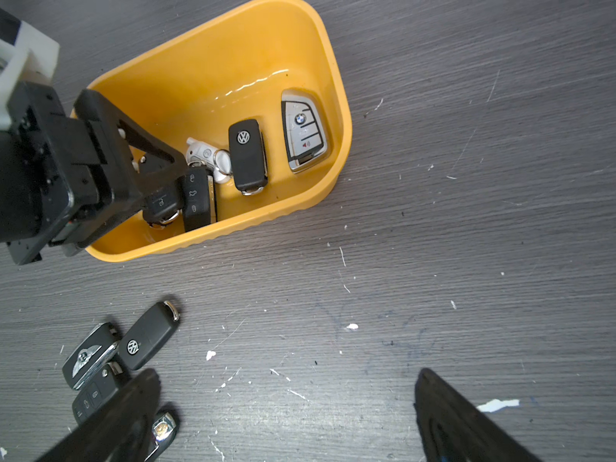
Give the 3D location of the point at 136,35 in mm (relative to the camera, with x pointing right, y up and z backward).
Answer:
(-219, 232, -318)

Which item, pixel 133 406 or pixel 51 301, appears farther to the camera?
pixel 51 301

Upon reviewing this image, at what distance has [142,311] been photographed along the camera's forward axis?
0.879 feet

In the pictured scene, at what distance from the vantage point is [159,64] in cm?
22.6

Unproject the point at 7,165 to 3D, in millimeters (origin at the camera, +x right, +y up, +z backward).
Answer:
(-147, 30, -118)

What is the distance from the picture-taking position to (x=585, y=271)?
198 mm

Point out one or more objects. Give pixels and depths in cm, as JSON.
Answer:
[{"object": "black three-button car key", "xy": [162, 204], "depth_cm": 23.4}]

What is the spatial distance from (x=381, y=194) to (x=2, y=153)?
0.242 metres

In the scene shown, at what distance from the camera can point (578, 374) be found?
0.191 m

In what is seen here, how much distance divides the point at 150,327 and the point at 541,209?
348 mm

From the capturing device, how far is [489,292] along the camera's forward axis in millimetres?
207

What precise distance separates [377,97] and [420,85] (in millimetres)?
37

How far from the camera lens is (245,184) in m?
0.237

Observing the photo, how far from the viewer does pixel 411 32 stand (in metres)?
0.245

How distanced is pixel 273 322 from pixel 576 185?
26.0 centimetres

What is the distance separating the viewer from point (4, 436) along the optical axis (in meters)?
0.285

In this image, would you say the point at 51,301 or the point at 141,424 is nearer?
the point at 141,424

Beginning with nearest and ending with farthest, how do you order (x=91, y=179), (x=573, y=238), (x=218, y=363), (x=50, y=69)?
(x=91, y=179) → (x=50, y=69) → (x=573, y=238) → (x=218, y=363)
